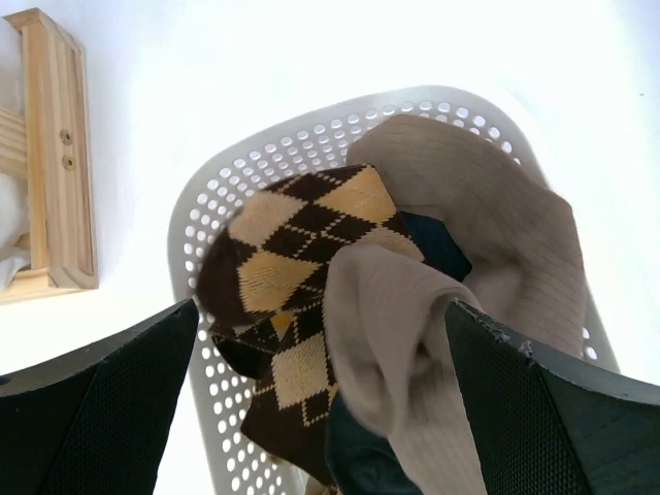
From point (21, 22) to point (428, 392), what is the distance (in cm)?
42.1

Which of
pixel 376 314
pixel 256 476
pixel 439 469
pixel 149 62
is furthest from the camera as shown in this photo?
pixel 149 62

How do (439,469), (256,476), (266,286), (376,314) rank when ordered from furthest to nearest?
(256,476), (266,286), (439,469), (376,314)

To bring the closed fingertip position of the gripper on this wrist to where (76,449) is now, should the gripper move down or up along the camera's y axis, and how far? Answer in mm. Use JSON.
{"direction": "down", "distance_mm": 19}

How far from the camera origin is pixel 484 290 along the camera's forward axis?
0.22m

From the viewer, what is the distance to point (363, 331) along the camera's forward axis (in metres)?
0.21

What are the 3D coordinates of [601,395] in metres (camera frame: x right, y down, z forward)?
(0.047, 0.025, 0.069)

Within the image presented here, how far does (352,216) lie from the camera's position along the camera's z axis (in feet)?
0.75

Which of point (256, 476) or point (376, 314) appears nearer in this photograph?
point (376, 314)

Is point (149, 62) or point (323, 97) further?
point (149, 62)

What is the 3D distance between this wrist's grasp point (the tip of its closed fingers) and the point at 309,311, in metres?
0.10

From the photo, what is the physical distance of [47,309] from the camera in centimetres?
35.6

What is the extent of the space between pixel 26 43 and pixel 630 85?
0.48 m

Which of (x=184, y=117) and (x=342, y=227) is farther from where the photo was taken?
(x=184, y=117)

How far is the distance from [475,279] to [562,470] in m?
0.16

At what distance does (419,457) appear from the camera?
206 millimetres

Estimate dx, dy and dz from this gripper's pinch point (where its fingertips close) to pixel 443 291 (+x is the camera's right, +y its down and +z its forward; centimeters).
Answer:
(5.1, -0.4, 1.7)

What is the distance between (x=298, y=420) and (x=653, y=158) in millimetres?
313

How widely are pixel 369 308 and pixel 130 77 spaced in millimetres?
333

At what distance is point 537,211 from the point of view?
21.3 cm

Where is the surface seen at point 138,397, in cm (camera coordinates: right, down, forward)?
(-5.0, 3.8, 10.4)

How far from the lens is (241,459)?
0.26m

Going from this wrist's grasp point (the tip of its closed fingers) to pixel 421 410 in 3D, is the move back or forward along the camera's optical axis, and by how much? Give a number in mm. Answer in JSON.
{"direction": "forward", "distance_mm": 53}

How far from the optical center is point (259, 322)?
0.811ft

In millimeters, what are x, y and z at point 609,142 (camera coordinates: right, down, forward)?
(210, -81, 300)

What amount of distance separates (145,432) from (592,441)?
0.10 m

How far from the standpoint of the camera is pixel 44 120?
1.055 feet
